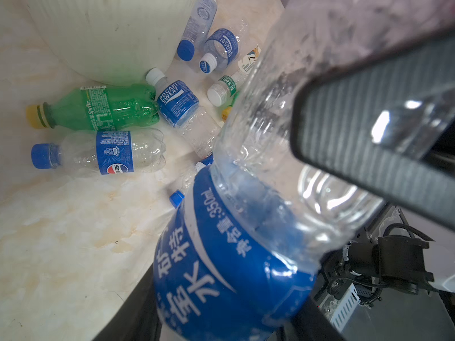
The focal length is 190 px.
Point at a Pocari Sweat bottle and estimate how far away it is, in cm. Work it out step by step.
Location: (181, 109)
Opposite edges: (168, 122), (197, 98)
Size in pixels = √((197 - 168)² + (122 - 98)²) = 38 px
Physical size ≈ 6.0 cm
Distance from the camera = focal length · physical size / size in pixels = 190 · 6.0 / 38 = 30.0 cm
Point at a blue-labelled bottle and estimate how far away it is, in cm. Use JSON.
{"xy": [224, 43], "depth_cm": 37.9}
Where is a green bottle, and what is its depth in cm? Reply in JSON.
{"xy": [101, 107], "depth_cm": 25.6}
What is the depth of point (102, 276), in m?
0.257
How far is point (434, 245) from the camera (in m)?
0.318
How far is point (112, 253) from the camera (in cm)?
26.8
